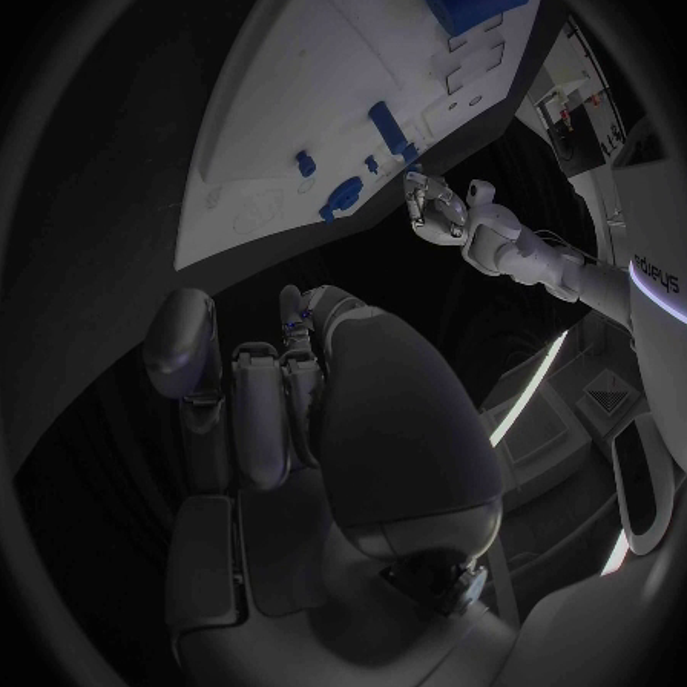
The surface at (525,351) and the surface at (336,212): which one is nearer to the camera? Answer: surface at (336,212)
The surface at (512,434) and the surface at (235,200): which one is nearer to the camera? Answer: surface at (235,200)
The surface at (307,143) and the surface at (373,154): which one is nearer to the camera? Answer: surface at (307,143)
